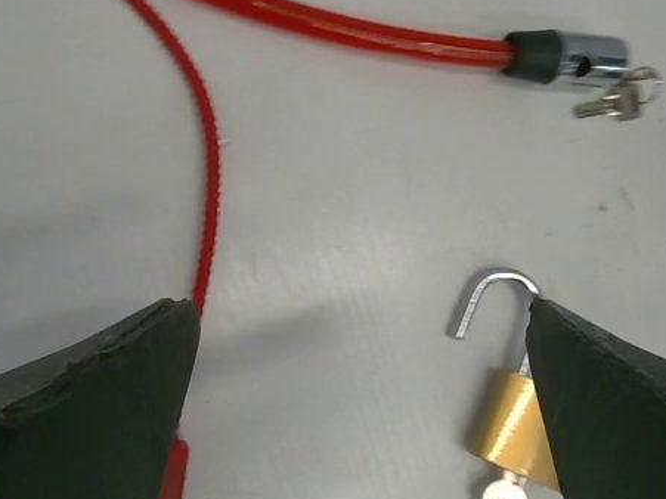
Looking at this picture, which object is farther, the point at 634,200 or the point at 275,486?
the point at 634,200

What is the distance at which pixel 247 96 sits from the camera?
232 mm

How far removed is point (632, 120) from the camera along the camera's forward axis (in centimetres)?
29.2

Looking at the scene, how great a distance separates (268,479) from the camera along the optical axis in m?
0.223

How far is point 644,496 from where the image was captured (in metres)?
0.084

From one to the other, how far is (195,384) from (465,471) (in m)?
0.121

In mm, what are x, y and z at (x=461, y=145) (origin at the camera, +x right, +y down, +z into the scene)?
(58, -47, 260)

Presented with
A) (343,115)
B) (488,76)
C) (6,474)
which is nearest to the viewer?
(6,474)

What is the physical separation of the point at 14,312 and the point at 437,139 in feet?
0.589

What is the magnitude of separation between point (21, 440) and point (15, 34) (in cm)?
18.1

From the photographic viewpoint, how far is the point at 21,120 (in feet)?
0.680

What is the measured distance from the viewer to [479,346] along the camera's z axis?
0.254 m

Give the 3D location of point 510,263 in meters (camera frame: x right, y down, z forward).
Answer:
(0.082, 0.006, 0.263)

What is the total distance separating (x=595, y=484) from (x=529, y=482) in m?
0.172

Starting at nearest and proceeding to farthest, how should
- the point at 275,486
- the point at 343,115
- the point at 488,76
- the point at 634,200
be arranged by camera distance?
1. the point at 275,486
2. the point at 343,115
3. the point at 488,76
4. the point at 634,200

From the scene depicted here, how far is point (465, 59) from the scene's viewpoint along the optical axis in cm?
25.2

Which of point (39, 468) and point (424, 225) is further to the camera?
point (424, 225)

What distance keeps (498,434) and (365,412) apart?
5.6 centimetres

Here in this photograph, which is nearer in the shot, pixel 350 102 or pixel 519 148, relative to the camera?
pixel 350 102

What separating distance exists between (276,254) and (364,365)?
5.8 cm

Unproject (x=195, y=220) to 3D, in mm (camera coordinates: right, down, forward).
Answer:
(-52, -11, 222)

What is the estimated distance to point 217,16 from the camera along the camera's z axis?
231 millimetres

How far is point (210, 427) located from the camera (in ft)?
0.715
